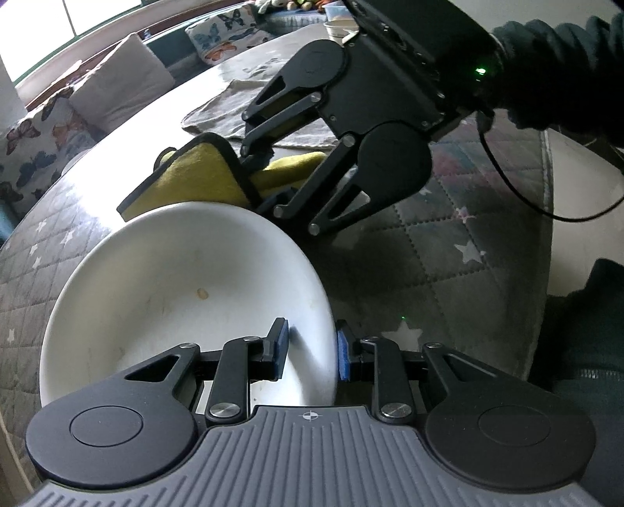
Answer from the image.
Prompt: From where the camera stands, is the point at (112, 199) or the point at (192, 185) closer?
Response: the point at (192, 185)

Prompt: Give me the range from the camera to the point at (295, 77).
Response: about 6.7 in

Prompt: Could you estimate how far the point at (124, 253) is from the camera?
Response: about 7.5 in

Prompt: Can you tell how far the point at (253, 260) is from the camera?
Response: about 6.9 in

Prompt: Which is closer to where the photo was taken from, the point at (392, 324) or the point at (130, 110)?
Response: the point at (392, 324)

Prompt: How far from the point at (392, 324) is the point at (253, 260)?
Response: about 3.9 in

